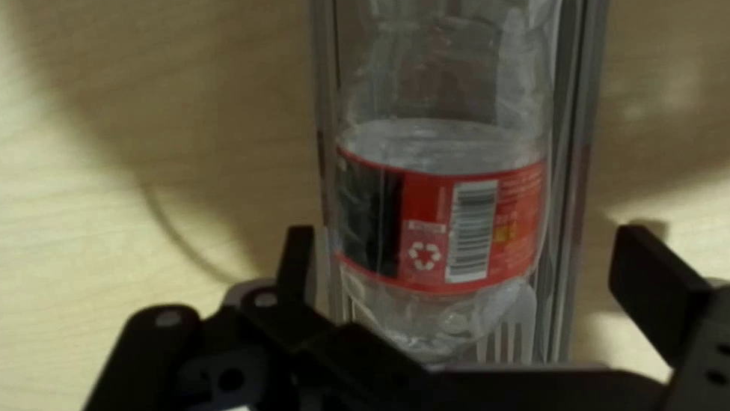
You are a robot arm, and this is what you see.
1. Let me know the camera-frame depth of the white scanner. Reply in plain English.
I can't see the white scanner here.
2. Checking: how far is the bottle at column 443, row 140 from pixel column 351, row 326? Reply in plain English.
About 62 mm, straight-line.
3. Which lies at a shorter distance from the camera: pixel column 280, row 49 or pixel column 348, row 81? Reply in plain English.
Pixel column 348, row 81.
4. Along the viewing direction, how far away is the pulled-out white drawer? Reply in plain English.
I can't find the pulled-out white drawer in this picture.
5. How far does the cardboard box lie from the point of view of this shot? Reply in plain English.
I'd need a view that shows the cardboard box, and this one doesn't.
